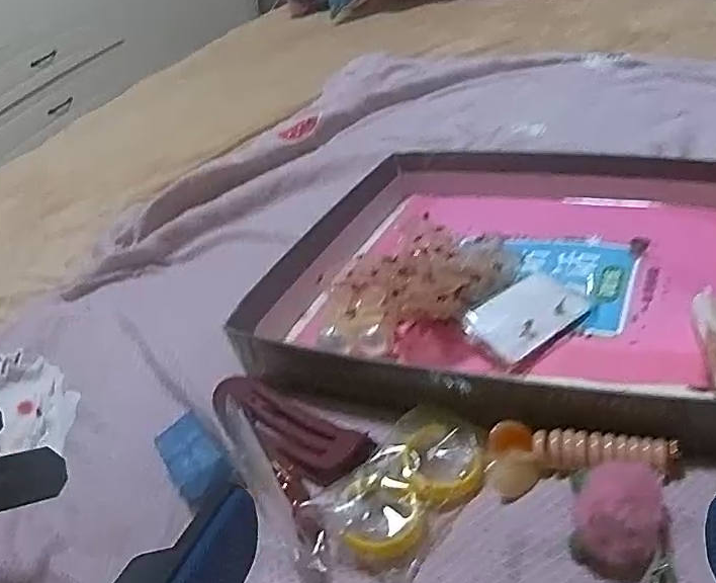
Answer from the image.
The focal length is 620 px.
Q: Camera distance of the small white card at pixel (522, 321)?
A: That's 32.1 centimeters.
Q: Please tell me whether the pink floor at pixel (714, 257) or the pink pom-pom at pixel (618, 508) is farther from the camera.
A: The pink floor, I'd say.
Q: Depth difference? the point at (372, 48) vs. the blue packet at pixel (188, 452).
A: About 74.3 centimeters.
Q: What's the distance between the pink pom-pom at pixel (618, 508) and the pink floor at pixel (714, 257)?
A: The distance is about 21.2 centimeters.
